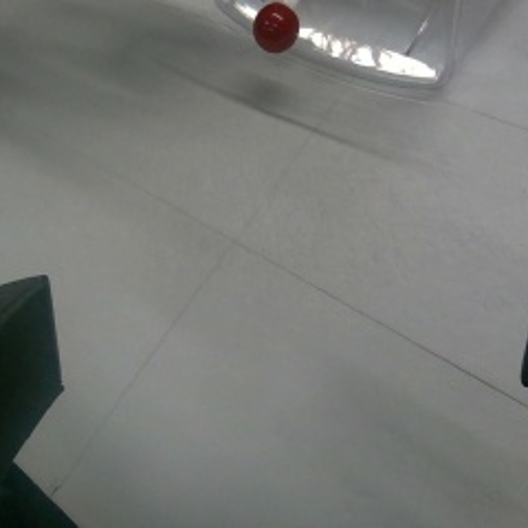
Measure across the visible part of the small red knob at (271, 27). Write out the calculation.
True span ≈ 1.6 cm
Edges: (254, 27), (298, 27)
Apparent span = 298 - 254 = 44 px
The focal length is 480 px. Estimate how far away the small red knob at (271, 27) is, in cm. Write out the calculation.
Distance = focal length * true span / apparent span = 480 * 1.6 / 44 = 17.5 cm
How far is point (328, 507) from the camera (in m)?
0.142
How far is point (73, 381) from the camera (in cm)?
17.5
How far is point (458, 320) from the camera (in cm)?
15.6
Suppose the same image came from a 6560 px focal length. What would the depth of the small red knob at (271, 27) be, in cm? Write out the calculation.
Distance = focal length * true span / apparent span = 6560 * 1.6 / 44 = 238.5 cm
